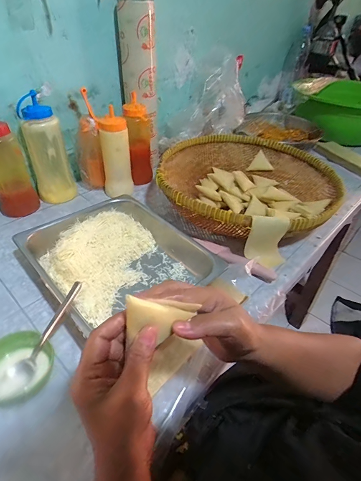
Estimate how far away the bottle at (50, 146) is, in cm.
71.1
